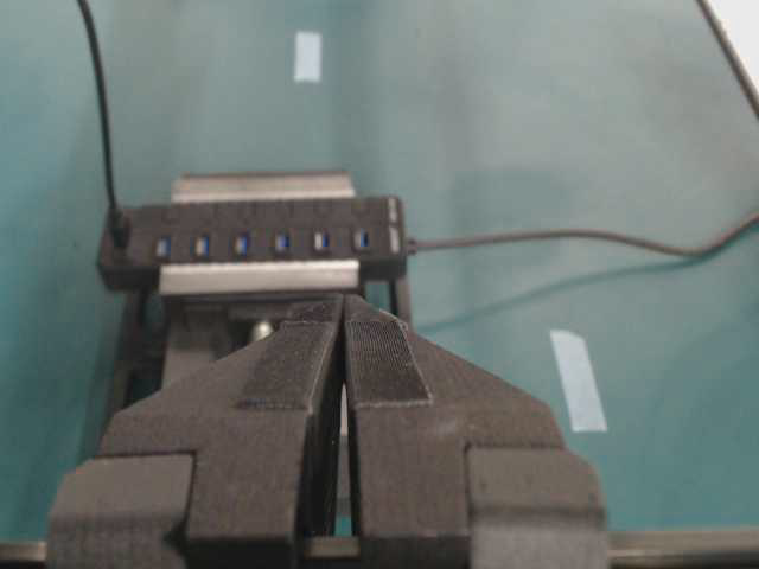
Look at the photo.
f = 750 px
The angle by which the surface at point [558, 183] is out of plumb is 90 degrees.
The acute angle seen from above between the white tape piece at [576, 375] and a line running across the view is 87 degrees.
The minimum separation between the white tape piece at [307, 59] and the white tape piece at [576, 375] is 26 centimeters.
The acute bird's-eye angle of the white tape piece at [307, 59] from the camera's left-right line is 87 degrees.
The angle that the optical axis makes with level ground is 53 degrees.
